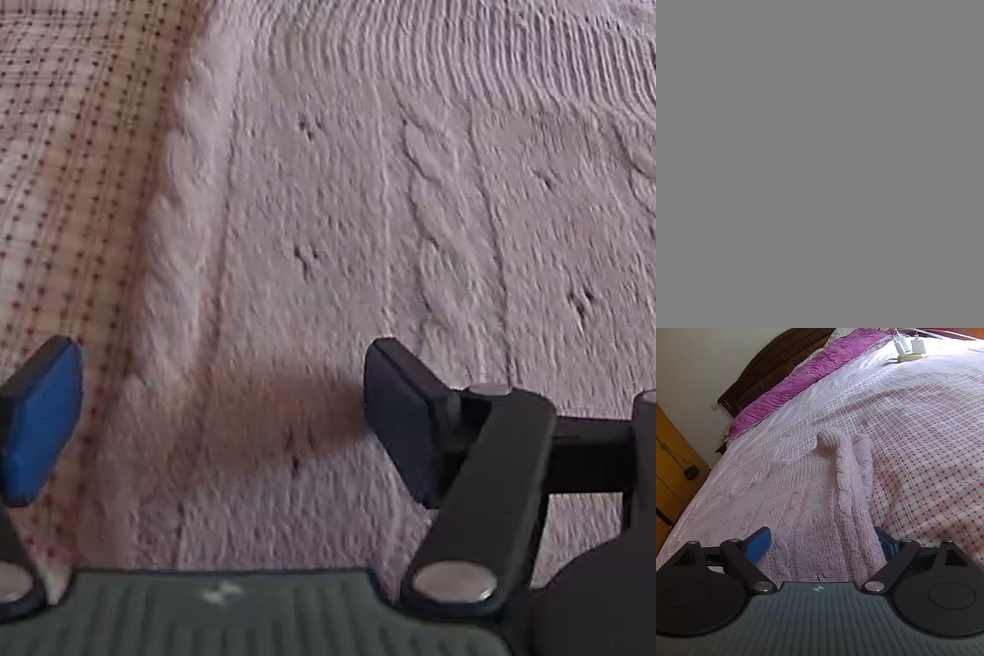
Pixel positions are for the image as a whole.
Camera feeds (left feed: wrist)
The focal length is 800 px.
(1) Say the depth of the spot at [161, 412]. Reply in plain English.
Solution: The spot at [161, 412] is at a depth of 0.177 meters.
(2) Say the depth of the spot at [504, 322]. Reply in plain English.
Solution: The spot at [504, 322] is at a depth of 0.212 meters.
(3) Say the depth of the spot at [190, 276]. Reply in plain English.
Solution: The spot at [190, 276] is at a depth of 0.201 meters.
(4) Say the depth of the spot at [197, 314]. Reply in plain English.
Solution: The spot at [197, 314] is at a depth of 0.195 meters.
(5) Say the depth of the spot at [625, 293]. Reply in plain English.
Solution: The spot at [625, 293] is at a depth of 0.226 meters.
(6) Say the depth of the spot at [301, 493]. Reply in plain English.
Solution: The spot at [301, 493] is at a depth of 0.176 meters.
